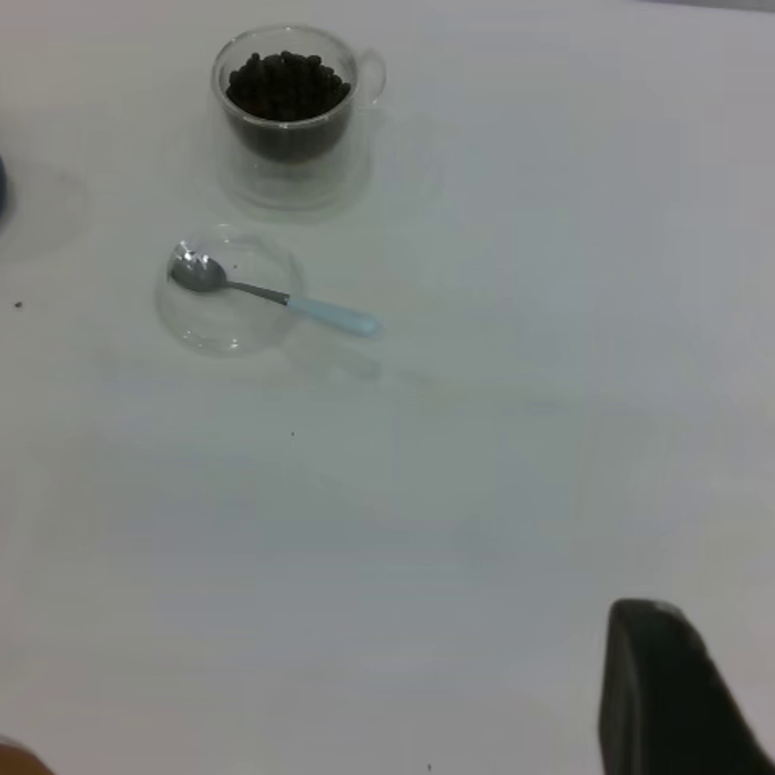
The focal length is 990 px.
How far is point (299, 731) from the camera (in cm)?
45.2
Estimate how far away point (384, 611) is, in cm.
48.1
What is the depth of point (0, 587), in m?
0.49
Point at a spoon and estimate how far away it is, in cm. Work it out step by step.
Pixel: (195, 272)
Opposite edges: (173, 261), (365, 336)
Span in pixels = sqrt((365 - 173)**2 + (336 - 261)**2) = 206 px
Physical span ~ 12.5 cm
Distance from the camera = focal length * physical span / span in pixels = 990 * 12.5 / 206 = 60.1 cm
